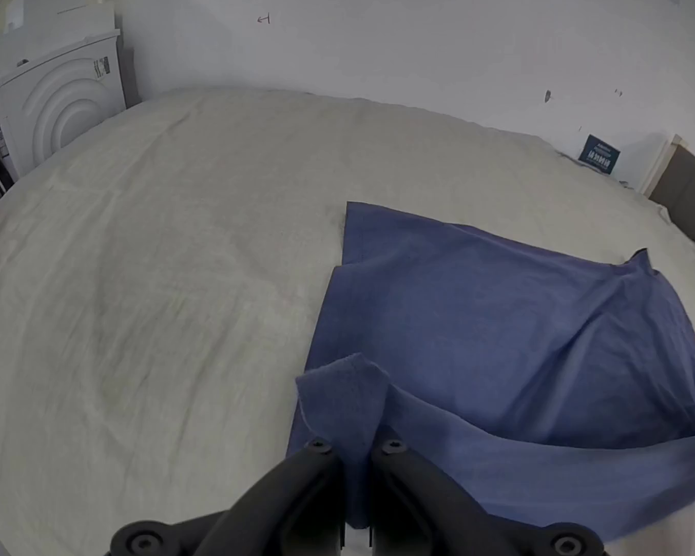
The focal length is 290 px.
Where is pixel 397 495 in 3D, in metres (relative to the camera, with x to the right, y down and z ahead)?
(0.013, 0.058, 0.063)

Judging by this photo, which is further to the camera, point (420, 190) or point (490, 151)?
point (490, 151)

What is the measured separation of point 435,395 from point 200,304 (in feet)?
0.67

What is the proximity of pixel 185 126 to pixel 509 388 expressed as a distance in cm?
72.6

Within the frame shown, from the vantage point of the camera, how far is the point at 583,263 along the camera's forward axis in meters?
0.32

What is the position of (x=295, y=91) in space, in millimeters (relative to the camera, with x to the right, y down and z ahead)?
(-168, -601, 809)

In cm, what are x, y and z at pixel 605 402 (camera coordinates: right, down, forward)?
(25.1, 11.5, 18.9)

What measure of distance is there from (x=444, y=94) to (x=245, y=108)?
0.62m

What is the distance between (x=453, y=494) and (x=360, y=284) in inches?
7.76

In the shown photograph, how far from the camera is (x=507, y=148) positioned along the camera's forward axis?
24.49 inches

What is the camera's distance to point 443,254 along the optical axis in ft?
0.95

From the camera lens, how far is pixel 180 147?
1.457ft

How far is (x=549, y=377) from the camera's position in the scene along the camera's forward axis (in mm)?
203

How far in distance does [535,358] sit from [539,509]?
13.1 centimetres

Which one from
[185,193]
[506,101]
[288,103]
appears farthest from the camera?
[506,101]

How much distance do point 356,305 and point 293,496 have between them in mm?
179

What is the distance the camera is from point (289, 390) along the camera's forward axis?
0.19 metres

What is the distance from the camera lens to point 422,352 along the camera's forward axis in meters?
0.21

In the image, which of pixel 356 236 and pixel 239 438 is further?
pixel 356 236

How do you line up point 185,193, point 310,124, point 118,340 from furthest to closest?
point 310,124, point 185,193, point 118,340

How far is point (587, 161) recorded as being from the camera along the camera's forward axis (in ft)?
2.65

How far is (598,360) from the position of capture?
21.9 cm

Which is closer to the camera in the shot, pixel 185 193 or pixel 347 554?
pixel 347 554
